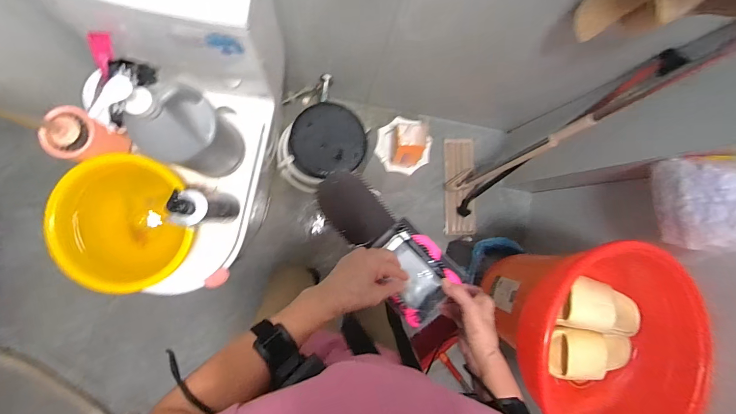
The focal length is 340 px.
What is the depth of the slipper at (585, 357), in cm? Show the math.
Opposite edges: (549, 346), (630, 358)
Actual size parallel to the image plane ~ 17.1 cm
Size in the image = sqrt((630 - 549)**2 + (358 - 346)**2) = 82 px
Depth = focal length * actual size / size in the image = 340 * 17.1 / 82 = 70.9 cm
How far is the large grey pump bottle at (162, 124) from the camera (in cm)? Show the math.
Opposite edges: (98, 101), (244, 146)
Actual size parallel to the image plane ~ 29.4 cm
Size in the image = sqrt((244 - 98)**2 + (146 - 101)**2) = 153 px
Depth = focal length * actual size / size in the image = 340 * 29.4 / 153 = 65.3 cm
